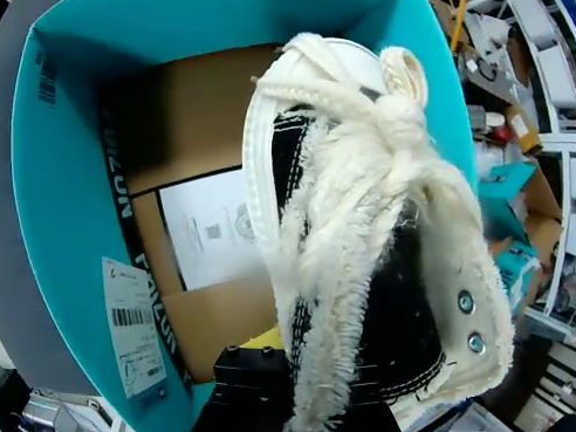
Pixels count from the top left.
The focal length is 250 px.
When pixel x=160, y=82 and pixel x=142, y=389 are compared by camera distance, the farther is pixel x=160, y=82.
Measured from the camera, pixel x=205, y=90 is 9.0 inches away.
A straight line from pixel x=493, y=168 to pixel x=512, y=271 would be 26.8 inches long.
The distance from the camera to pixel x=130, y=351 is 5.7 inches.
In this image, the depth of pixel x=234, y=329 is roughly 10.5 inches.
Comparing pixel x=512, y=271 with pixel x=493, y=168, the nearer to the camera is pixel x=512, y=271.
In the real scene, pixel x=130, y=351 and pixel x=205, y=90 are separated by 10.0 inches, point to point.
